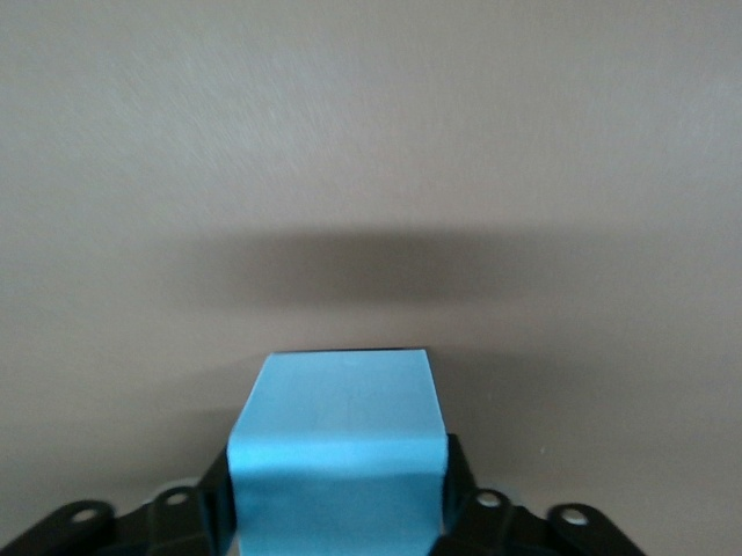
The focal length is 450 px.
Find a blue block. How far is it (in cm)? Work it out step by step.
Location: (339, 448)
Opposite edges: (227, 452), (446, 452)
Span in pixels = 446 - 227 = 219 px
True span ~ 6.1 cm
Depth = focal length * true span / span in pixels = 450 * 6.1 / 219 = 12.5 cm
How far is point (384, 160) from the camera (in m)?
0.163
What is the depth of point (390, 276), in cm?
17.1
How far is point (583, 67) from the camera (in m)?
0.159
